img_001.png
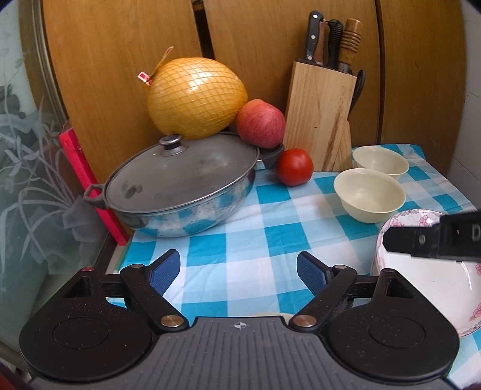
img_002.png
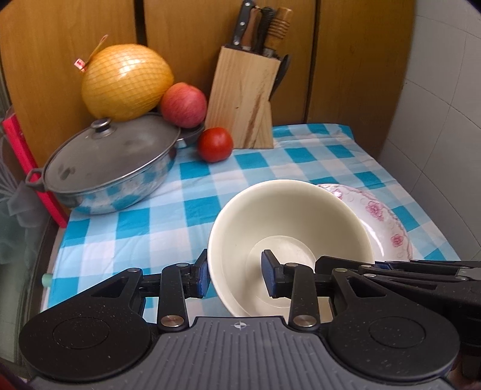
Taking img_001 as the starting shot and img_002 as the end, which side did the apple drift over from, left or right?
right
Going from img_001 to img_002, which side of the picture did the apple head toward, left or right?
left
